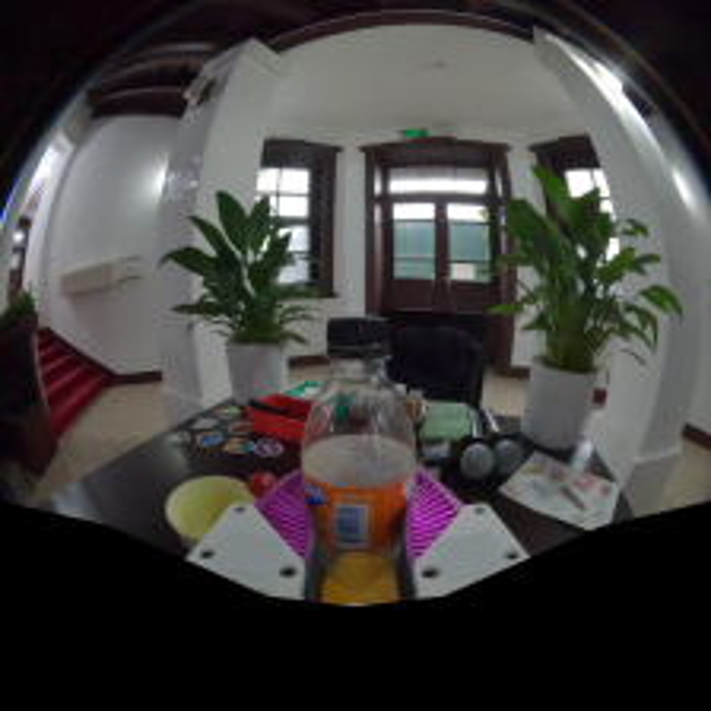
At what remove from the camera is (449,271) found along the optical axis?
3287 millimetres

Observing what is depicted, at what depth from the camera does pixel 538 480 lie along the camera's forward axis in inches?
13.23

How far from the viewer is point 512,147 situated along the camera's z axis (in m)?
2.203

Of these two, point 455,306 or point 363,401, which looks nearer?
point 363,401

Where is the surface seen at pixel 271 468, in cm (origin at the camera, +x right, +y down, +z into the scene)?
(-14.0, 18.6, 41.0)

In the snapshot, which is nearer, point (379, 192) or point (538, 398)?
point (538, 398)

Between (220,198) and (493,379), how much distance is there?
10.456 ft

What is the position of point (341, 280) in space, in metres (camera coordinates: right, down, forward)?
(-0.206, -0.931, 3.455)

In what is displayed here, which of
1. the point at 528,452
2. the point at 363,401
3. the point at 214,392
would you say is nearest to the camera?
the point at 363,401

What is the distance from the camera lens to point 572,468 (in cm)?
33.9

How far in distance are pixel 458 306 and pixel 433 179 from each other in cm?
174.5

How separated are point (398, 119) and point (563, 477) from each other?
3.756 meters

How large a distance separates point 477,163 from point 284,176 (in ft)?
8.372

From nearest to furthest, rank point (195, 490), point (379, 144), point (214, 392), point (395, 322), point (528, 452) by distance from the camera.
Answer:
point (195, 490), point (528, 452), point (395, 322), point (214, 392), point (379, 144)

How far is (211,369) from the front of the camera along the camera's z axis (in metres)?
1.283

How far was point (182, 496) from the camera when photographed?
0.209 m

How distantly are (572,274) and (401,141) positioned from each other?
10.896 ft

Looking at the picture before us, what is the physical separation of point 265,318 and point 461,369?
25.80 inches

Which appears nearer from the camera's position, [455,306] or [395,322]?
[395,322]

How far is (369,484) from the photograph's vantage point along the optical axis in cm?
9.7

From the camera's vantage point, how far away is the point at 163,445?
0.425 metres

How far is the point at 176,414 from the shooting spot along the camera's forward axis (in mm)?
1332

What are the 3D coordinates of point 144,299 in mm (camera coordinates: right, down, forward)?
(-2459, -623, 2442)
